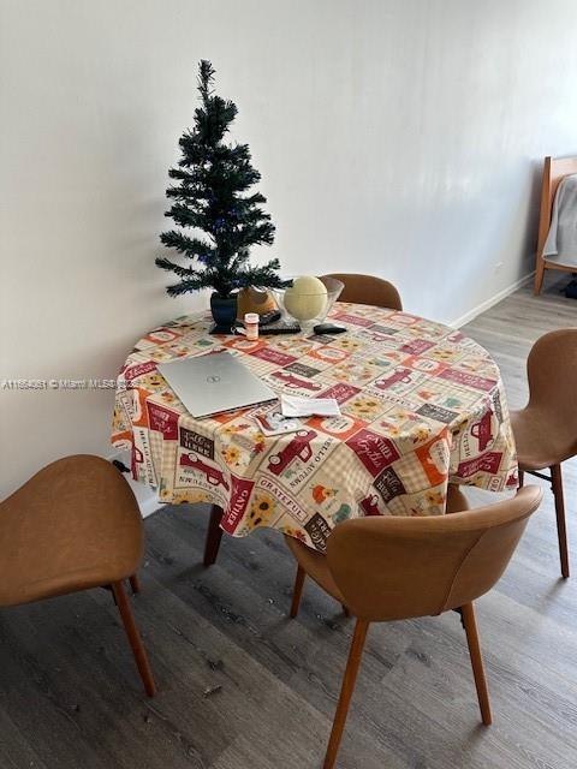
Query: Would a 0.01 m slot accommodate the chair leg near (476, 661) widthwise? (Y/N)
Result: N
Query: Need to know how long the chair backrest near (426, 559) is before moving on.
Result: about 0.47 m
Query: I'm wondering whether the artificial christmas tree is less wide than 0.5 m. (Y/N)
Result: Y
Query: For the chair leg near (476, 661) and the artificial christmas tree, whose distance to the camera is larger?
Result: the artificial christmas tree
